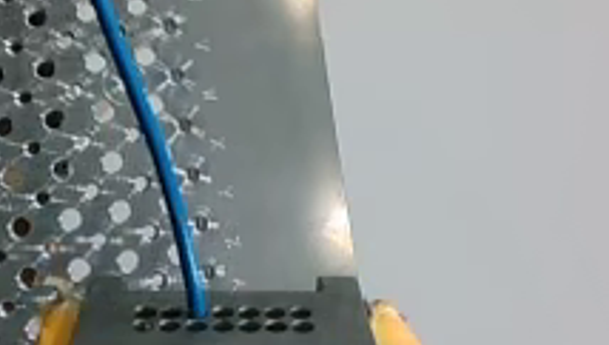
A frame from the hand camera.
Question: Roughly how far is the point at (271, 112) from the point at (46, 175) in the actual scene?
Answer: 93 millimeters.

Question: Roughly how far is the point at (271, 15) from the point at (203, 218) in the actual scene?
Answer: 86 millimeters.

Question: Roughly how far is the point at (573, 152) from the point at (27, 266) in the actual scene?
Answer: 239 millimeters.

